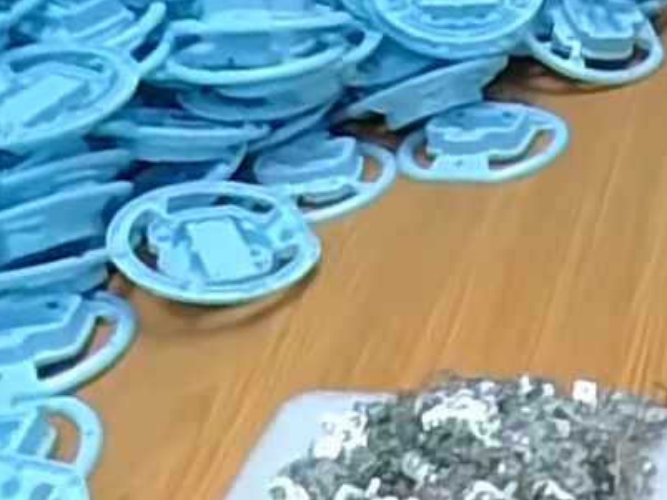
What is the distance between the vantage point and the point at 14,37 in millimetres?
697

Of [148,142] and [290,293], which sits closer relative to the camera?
[290,293]

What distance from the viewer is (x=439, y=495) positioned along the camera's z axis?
37.2cm

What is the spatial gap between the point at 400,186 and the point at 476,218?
2.46 inches

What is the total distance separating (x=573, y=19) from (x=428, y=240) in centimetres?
23.3

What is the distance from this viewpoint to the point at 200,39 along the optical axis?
685 mm

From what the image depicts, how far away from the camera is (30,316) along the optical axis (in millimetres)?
614

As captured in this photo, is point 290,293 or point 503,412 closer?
point 503,412

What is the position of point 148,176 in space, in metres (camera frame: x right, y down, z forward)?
(-0.106, -0.043, 0.691)

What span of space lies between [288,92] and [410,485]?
1.238 feet

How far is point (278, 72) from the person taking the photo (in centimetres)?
67.8

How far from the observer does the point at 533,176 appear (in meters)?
0.666

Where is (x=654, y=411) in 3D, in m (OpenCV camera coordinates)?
(0.128, 0.065, 0.440)

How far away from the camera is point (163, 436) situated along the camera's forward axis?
519mm

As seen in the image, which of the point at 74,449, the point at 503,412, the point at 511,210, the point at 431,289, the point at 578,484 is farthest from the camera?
the point at 511,210

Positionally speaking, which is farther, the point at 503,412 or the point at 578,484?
the point at 503,412

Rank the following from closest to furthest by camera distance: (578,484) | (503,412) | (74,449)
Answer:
(578,484) → (503,412) → (74,449)

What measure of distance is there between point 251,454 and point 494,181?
25.9cm

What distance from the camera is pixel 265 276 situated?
1.957 feet

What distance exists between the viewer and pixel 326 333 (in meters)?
0.567

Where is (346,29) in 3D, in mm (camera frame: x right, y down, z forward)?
(9, -137, 713)

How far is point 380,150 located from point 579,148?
0.128 m

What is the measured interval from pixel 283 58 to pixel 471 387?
297mm
